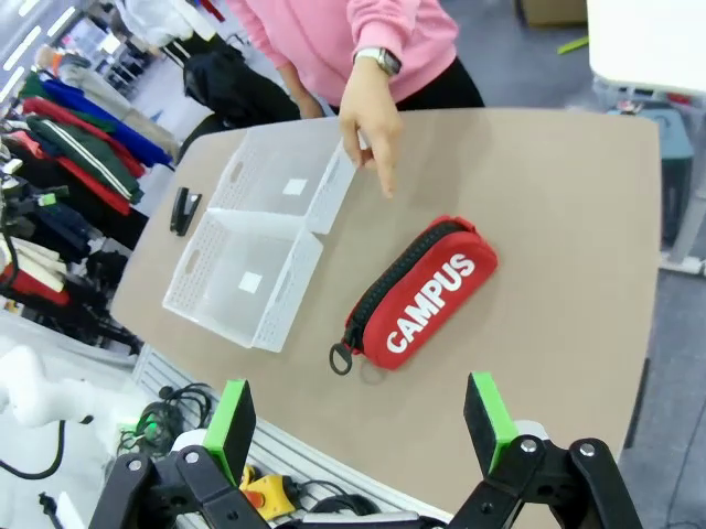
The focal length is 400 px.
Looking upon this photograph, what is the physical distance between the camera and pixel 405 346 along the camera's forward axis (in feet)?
1.64

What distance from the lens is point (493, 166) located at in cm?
56.2

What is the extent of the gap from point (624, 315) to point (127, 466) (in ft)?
1.58

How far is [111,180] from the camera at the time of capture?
5.629 ft

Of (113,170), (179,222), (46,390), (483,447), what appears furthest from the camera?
(113,170)

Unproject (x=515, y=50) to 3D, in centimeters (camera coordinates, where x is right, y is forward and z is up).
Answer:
(89.1, 184.9, 121.3)

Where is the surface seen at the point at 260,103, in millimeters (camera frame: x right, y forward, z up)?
(-517, 2074, 939)

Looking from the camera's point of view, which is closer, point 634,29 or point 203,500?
point 203,500

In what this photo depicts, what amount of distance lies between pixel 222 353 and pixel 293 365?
17.4cm

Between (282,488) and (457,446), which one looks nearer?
(457,446)

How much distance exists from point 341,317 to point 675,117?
113.1cm

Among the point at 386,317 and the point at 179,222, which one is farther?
the point at 179,222

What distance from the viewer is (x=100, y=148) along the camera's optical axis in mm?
1645

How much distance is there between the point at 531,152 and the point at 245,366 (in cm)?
57.1

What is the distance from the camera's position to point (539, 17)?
5.667ft

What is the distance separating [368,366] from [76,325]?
2320 millimetres

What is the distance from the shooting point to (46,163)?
4.699ft

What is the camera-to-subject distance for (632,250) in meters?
0.41

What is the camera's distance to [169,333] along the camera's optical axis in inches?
31.64

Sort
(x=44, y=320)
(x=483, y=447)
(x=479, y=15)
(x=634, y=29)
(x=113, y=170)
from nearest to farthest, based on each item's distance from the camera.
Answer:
(x=483, y=447) < (x=634, y=29) < (x=113, y=170) < (x=479, y=15) < (x=44, y=320)

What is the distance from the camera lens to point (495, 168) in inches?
22.08

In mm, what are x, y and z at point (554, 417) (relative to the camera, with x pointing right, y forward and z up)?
(224, 389, -163)

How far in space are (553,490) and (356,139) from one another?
1.580ft
